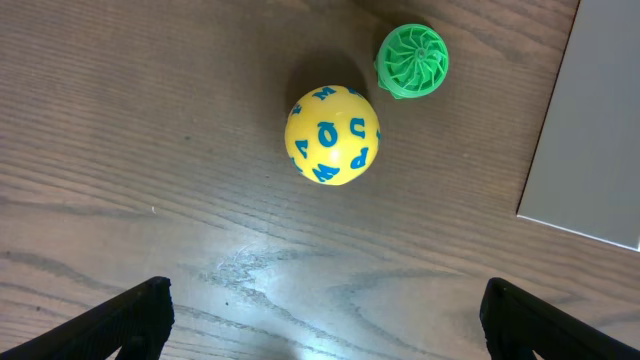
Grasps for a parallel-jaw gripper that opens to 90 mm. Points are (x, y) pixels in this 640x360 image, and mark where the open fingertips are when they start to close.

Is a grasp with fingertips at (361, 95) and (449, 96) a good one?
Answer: No

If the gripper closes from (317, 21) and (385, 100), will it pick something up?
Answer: No

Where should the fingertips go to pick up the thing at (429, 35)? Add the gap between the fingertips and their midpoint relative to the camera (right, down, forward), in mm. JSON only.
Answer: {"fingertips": [[376, 28], [435, 105]], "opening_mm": 74, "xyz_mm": [64, -87, 248]}

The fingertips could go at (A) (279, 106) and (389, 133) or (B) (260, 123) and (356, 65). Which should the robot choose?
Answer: A

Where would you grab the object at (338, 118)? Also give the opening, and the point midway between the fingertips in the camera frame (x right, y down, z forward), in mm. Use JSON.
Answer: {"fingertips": [[300, 80], [358, 190]], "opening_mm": 85, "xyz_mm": [5, -30, 222]}

